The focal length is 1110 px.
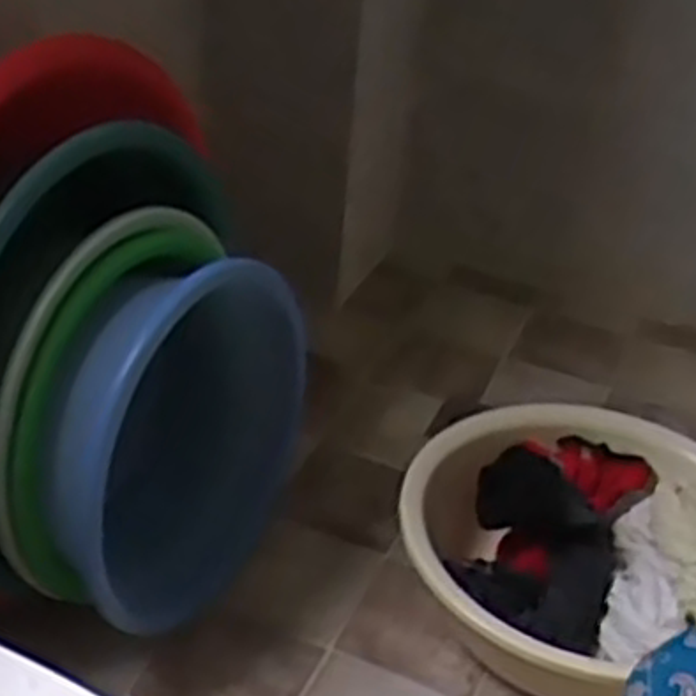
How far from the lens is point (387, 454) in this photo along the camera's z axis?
53.89 inches

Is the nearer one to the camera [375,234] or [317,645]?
[317,645]

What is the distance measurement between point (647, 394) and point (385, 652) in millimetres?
590

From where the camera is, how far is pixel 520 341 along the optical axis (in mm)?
1591

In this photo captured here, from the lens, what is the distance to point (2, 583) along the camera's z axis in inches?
37.49

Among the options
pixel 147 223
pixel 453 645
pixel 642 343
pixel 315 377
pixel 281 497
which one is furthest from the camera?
pixel 642 343

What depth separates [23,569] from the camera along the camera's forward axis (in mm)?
966

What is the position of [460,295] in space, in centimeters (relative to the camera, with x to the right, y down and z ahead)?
(16.7, -7.7, 167.1)

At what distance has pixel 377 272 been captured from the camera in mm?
1680

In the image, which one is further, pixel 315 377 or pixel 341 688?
pixel 315 377

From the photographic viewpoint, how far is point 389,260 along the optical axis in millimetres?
1678

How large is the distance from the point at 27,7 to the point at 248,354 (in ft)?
1.635

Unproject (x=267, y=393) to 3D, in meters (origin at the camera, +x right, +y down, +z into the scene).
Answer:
(-0.085, 0.048, 1.175)

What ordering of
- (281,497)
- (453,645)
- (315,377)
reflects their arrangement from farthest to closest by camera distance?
1. (315,377)
2. (281,497)
3. (453,645)

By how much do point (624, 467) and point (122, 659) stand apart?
1.882 feet

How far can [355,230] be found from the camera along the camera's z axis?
1640 millimetres

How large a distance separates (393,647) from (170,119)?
0.564 metres

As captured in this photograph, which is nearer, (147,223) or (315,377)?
(147,223)

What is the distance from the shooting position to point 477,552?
114.7 cm

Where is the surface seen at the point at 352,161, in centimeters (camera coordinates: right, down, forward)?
(0.5, -26.0, 157.5)

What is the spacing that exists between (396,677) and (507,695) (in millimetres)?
110

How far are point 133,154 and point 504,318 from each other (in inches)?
30.44

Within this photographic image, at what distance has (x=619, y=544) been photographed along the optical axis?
4.008 feet
